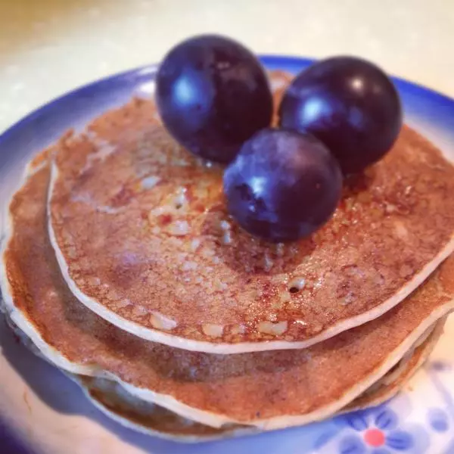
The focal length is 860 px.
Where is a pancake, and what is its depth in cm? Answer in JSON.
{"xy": [398, 373], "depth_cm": 19.4}
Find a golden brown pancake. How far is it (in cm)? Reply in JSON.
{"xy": [197, 430], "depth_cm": 18.8}
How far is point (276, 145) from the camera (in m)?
0.183
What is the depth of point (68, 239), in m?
0.200
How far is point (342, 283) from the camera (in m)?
0.189
